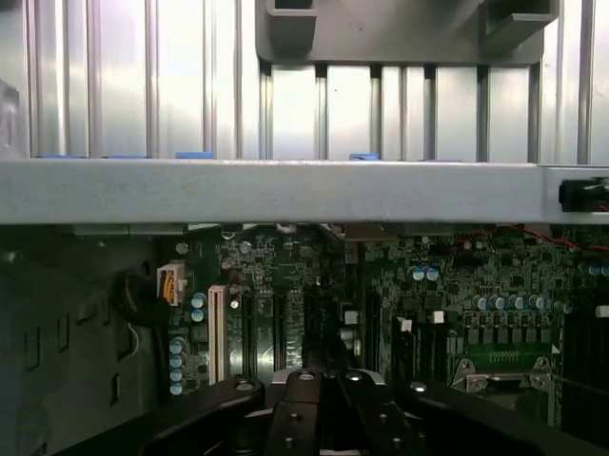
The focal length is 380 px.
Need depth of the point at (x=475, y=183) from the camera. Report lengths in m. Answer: ~0.101 metres.
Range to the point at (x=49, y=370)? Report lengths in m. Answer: ~0.136 metres.
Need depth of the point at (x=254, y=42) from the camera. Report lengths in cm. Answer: ~26.0 centimetres.
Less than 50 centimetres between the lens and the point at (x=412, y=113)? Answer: Yes.
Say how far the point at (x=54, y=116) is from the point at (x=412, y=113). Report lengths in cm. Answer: ~25.0 centimetres.
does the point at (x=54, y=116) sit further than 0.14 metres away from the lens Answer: Yes.
